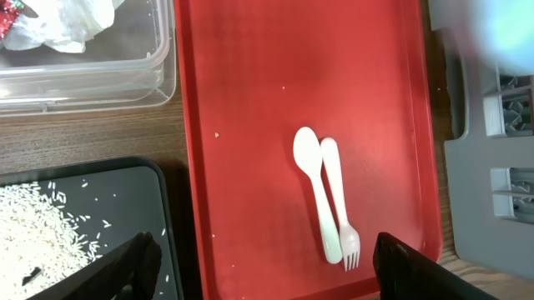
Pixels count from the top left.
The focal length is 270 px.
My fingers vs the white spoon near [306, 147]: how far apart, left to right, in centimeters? 4.3 to the right
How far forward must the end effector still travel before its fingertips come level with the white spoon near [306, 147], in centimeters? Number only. 19.8
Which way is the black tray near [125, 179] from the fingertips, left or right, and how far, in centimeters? 13.4 to the left
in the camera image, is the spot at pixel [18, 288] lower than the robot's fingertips yes
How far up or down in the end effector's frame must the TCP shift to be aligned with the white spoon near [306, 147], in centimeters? 5.5 down
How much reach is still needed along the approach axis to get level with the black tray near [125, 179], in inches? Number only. 5.7
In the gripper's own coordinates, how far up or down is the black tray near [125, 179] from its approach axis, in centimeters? 6.5 down
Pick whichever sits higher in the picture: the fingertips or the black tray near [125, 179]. the black tray near [125, 179]
